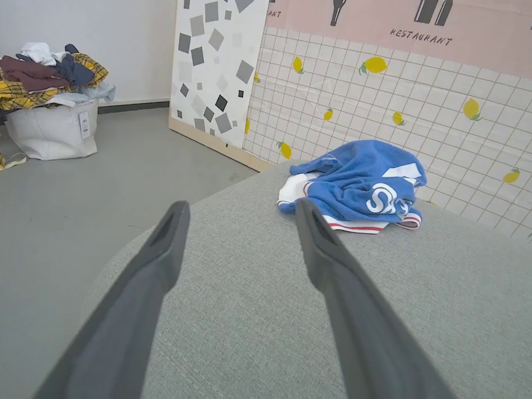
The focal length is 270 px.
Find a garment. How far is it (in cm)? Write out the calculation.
Position in the image: (360, 185)
Endpoints: (289, 176), (415, 193)
Apparent size = √((415 − 289)² + (193 − 176)²) = 127 px
Physical size ≈ 18.1 cm
Distance = focal length × physical size ÷ apparent size = 270 × 18.1 ÷ 127 = 38.5 cm
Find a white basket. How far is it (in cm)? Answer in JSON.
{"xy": [52, 130], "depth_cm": 108.1}
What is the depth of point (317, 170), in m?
0.460
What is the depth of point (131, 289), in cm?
6.9
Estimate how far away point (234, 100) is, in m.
1.285
